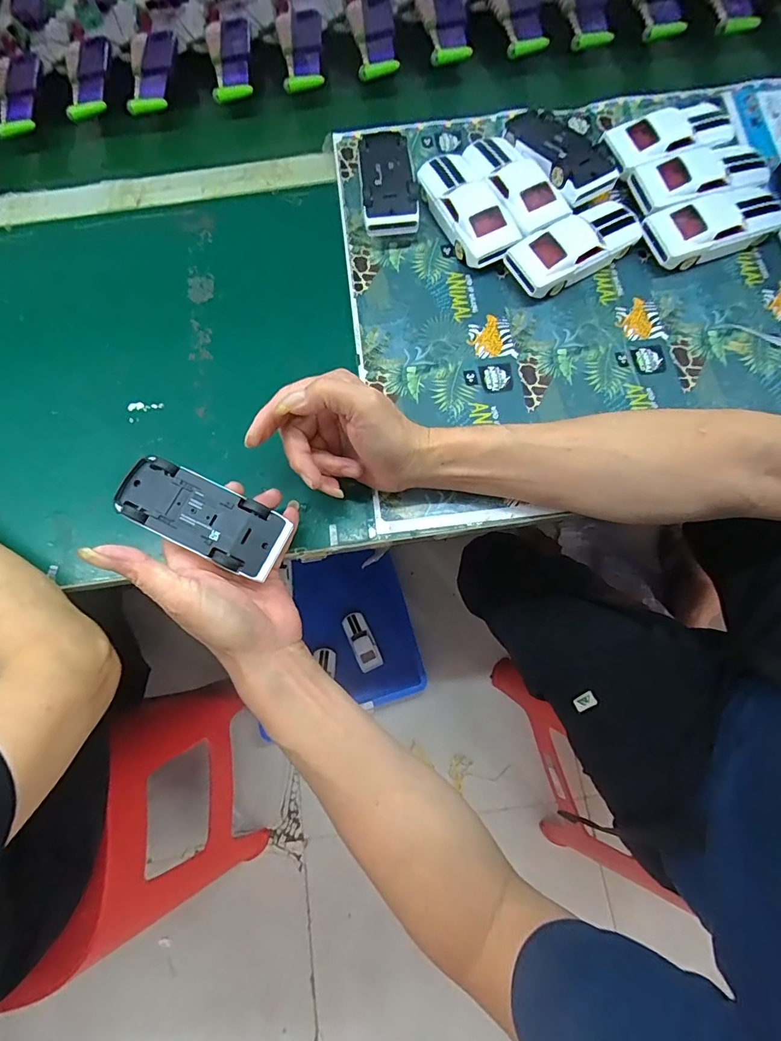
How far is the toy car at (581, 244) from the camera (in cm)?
42.3
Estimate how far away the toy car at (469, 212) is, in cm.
44.1
